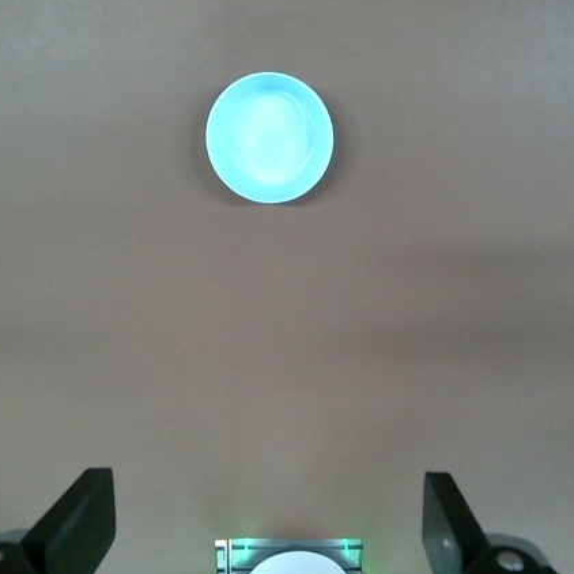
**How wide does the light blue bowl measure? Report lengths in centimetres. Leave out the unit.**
12.0

